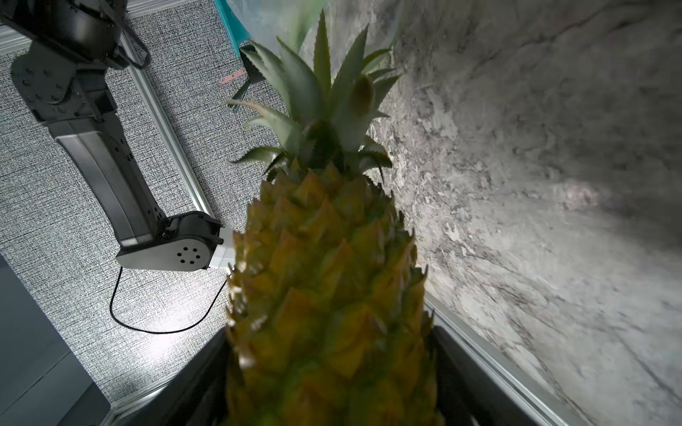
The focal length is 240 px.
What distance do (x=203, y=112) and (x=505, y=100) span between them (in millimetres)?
832

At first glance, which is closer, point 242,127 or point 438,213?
point 438,213

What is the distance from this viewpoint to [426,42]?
0.149m

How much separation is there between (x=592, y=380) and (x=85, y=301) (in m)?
1.127

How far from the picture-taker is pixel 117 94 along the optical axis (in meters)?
0.690

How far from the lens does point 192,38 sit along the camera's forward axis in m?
0.713

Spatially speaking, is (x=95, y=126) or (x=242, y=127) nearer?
(x=95, y=126)

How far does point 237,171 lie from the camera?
2.612ft

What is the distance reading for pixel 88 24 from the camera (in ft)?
0.789

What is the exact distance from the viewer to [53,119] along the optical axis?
266 mm

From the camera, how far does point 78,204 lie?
2.328 ft

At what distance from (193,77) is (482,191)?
85.7 cm

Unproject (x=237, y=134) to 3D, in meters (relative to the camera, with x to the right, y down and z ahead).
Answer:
(-0.309, -0.221, 0.779)

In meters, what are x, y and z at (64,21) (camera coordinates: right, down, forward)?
(-0.264, -0.170, 0.233)

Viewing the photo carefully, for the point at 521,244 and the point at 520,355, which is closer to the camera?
the point at 521,244

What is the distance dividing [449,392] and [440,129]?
14.4 centimetres

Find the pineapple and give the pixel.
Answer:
[324, 294]

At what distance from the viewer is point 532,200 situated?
4.79 inches
